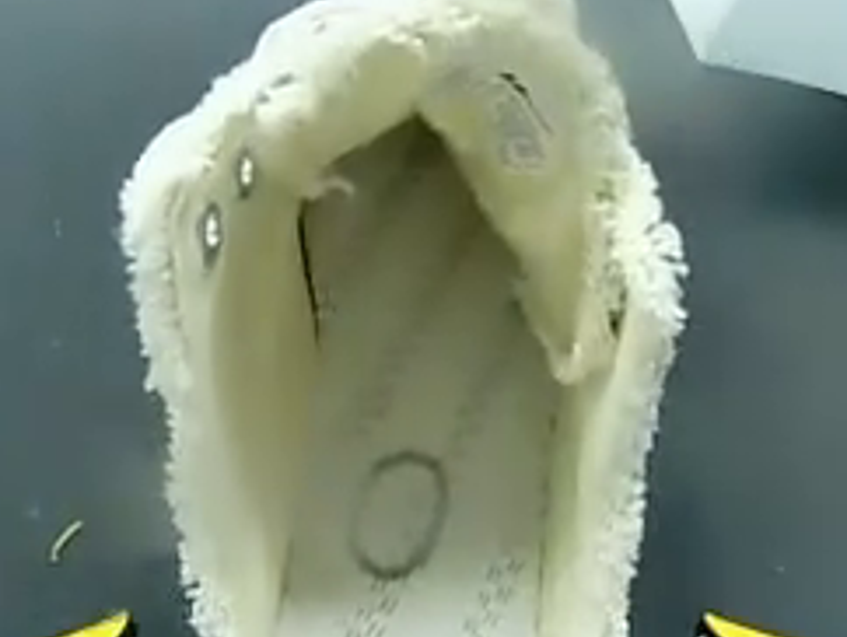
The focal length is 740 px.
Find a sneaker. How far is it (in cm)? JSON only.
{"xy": [404, 425], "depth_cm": 18.7}
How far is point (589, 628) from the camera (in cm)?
12.6
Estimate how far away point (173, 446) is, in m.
0.111
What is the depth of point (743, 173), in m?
0.263
